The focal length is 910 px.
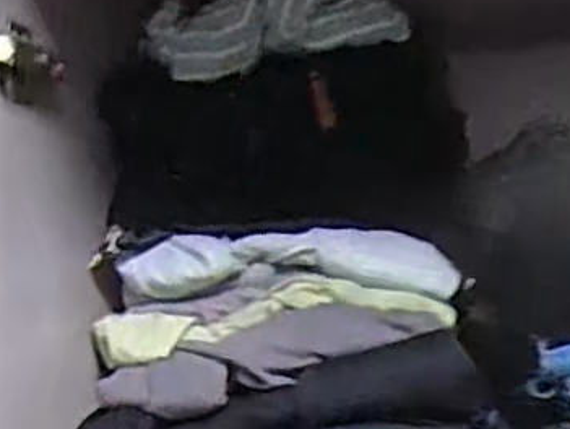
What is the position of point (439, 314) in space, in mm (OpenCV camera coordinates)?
(113, 74, 659)

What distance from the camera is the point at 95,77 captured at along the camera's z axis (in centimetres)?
70.0

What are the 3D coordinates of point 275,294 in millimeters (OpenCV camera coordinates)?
(-7, 59, 669)

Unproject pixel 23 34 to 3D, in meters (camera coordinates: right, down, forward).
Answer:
(-0.170, -0.117, 0.614)

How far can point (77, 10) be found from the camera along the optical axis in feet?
2.23

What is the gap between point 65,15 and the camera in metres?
0.67

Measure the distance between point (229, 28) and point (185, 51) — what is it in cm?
3.9

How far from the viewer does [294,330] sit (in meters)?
0.64

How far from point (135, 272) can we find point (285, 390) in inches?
5.84

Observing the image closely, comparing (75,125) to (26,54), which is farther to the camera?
(75,125)

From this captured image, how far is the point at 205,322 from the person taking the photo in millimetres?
672

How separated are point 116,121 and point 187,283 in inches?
5.67

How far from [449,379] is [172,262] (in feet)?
0.72

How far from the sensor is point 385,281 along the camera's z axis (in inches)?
26.18

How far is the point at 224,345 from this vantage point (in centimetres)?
64.5

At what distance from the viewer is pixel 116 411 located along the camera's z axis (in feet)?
2.02

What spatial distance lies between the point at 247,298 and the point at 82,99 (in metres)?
0.19

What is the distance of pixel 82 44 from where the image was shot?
689mm

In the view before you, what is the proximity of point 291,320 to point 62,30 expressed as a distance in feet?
0.88
